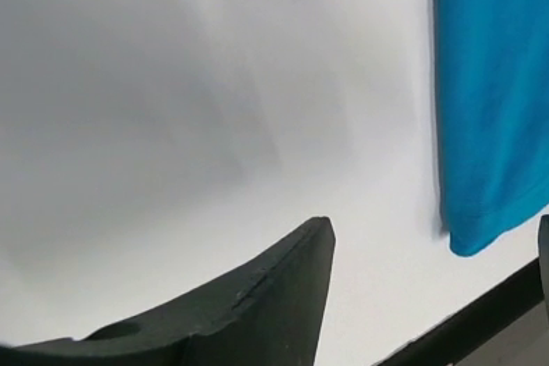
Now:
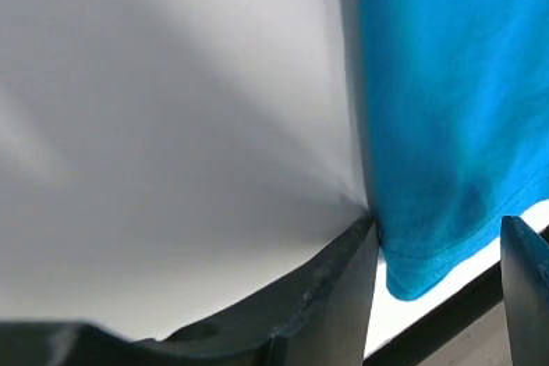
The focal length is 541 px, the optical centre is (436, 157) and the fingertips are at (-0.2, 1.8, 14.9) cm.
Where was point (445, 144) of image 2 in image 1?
[490, 129]
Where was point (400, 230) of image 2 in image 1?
[462, 192]
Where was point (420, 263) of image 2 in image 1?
[475, 221]
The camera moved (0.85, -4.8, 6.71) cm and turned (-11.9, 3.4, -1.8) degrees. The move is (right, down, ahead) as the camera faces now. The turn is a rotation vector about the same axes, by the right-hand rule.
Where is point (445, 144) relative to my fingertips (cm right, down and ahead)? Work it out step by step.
In image 1: (490, 129)
Lens distortion: small
Corrected for the turn = (490, 129) rotated by (11.9, -3.4, 1.8) degrees = (462, 15)
Parallax in y = 15 − 144 = -129 px
Pixels from centre = 15 − 157 = -142 px
Depth = (focal length × move down − pixels from centre × move ahead) ÷ parallax = (541 × (-4.8) − (-142) × 6.71) ÷ (-129) = (-2596.8 − (-952.82)) ÷ (-129) = -1643.98 ÷ (-129) = 12.7 cm
Right of the camera = (x − centre x) × depth ÷ focal length = (445 − 436) × 12.7 ÷ 541 = 0.2 cm
Down from the camera = (y − centre y) × depth ÷ focal length = (144 − 157) × 12.7 ÷ 541 = -0.3 cm
Offset = (right, down, depth) − fingertips = (0.2, -0.3, 12.7) − (-0.2, 1.8, 14.9) = (0.4, -2.1, -2.2) cm
If I closed now, would that point be between the fingertips? no
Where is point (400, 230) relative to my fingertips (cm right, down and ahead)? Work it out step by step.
In image 1: (462, 192)
Lens distortion: small
Corrected for the turn = (462, 192) rotated by (11.9, -3.4, 1.8) degrees = (431, 79)
Parallax in y = 79 − 230 = -151 px
Pixels from centre = 79 − 157 = -78 px
Depth = (focal length × move down − pixels from centre × move ahead) ÷ parallax = (541 × (-4.8) − (-78) × 6.71) ÷ (-151) = (-2596.8 − (-523.38)) ÷ (-151) = -2073.42 ÷ (-151) = 13.7 cm
Right of the camera = (x − centre x) × depth ÷ focal length = (400 − 436) × 13.7 ÷ 541 = -0.9 cm
Down from the camera = (y − centre y) × depth ÷ focal length = (230 − 157) × 13.7 ÷ 541 = 1.8 cm
Offset = (right, down, depth) − fingertips = (-0.9, 1.8, 13.7) − (-0.2, 1.8, 14.9) = (-0.7, 0.0, -1.2) cm
If I closed now, would that point be between the fingertips? yes
